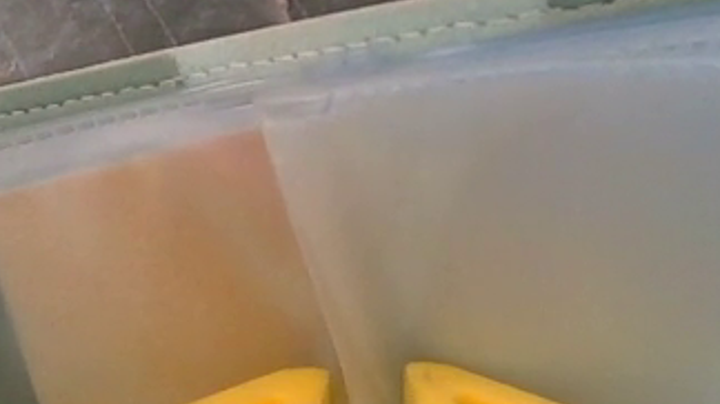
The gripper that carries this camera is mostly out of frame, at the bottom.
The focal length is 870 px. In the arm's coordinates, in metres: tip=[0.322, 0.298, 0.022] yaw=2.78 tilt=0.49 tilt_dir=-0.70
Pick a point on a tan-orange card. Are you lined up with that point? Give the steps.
Tan-orange card: at (150, 260)
Where the gripper would land: (372, 401)
Error right in the picture ≈ -0.024 m
Error up in the picture ≈ 0.013 m
Picture right, in the arm's axes = (cos(yaw), sin(yaw)) = (cos(2.78), sin(2.78)) = (-0.935, 0.354)
Picture up, in the arm's axes = (-sin(yaw), cos(yaw)) = (-0.354, -0.935)
Move = error right * picture right + error up * picture up = -0.024 * (-0.935, 0.354) + 0.013 * (-0.354, -0.935) = (0.018, -0.021) m
New position = tip + move = (0.322, 0.298) + (0.018, -0.021) = (0.340, 0.277) m
Distance to move = sqrt(0.018^2 + (-0.021)^2) = 0.028 m
Lined up (within 0.02 m)? 0.028 >= 0.02, so no
